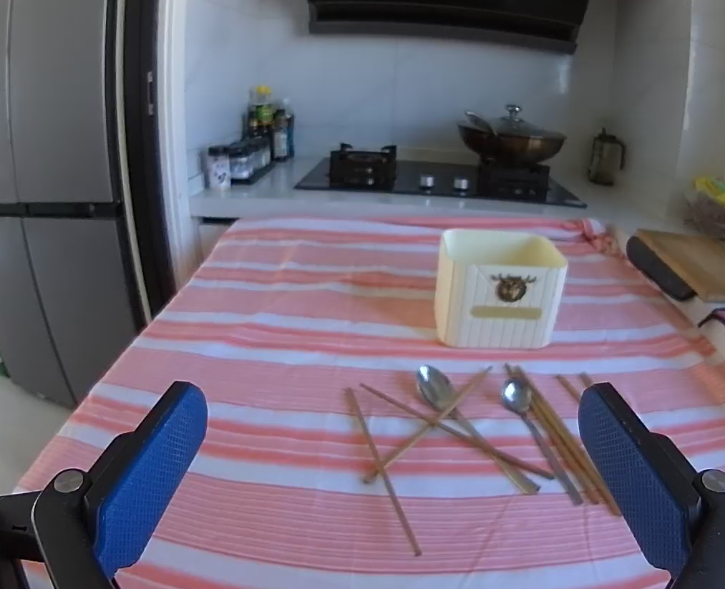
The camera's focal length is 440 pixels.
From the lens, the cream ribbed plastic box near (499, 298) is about fifty-four centimetres away.
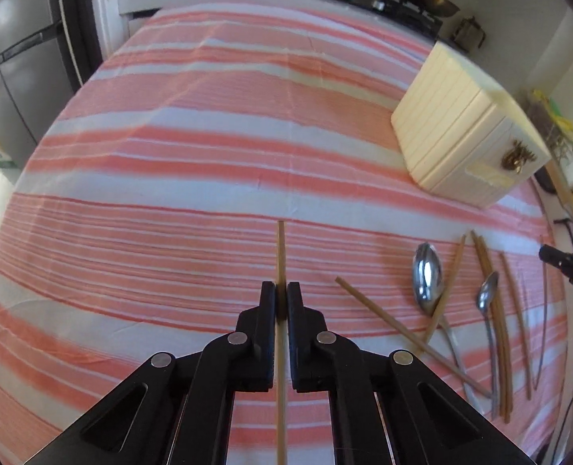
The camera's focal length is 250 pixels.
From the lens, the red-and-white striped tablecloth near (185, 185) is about seventeen centimetres away.
